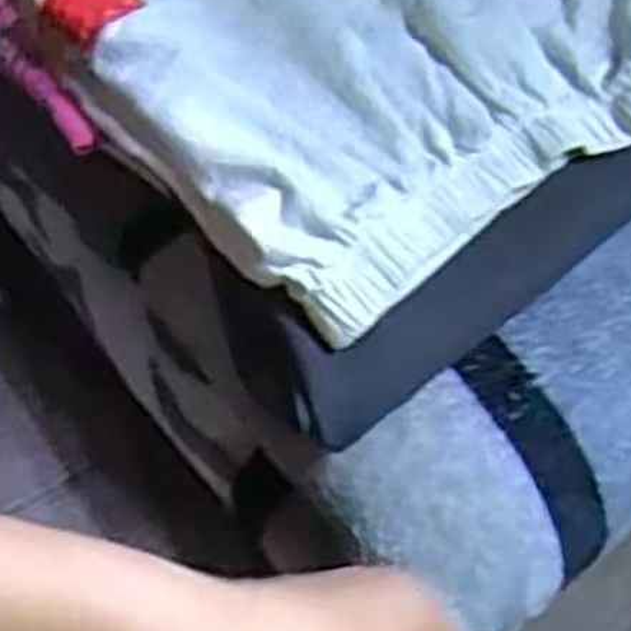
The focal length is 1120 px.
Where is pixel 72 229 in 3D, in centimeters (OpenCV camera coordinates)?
(-13.3, -4.8, 61.4)

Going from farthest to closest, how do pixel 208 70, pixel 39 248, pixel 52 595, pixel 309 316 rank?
pixel 39 248
pixel 208 70
pixel 309 316
pixel 52 595

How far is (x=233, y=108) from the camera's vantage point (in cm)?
45.2

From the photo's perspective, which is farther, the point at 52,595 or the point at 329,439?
the point at 329,439

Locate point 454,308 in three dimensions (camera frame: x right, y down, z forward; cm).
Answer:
(5.6, -0.4, 45.4)

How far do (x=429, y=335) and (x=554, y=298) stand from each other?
6.5cm

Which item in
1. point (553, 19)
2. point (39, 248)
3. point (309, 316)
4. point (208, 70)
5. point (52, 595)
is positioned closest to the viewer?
point (52, 595)

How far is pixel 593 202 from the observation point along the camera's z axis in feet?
1.586

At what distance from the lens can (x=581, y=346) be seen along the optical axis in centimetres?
47.5

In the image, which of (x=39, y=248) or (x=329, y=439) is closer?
(x=329, y=439)

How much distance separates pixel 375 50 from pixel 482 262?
0.114 metres

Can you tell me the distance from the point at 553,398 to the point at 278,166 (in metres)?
0.147

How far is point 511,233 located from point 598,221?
43 millimetres

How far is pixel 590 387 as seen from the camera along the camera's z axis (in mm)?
470

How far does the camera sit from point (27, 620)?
0.343m

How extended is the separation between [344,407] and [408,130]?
121mm

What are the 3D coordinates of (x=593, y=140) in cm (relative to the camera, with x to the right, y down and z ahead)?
(12.0, -7.6, 47.9)

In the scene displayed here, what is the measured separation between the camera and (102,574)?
0.351m

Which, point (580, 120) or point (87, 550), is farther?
point (580, 120)

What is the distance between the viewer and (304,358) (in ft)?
1.407

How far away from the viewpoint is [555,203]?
0.479 meters

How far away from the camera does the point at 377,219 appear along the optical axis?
1.410 ft

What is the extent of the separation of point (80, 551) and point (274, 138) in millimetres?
174
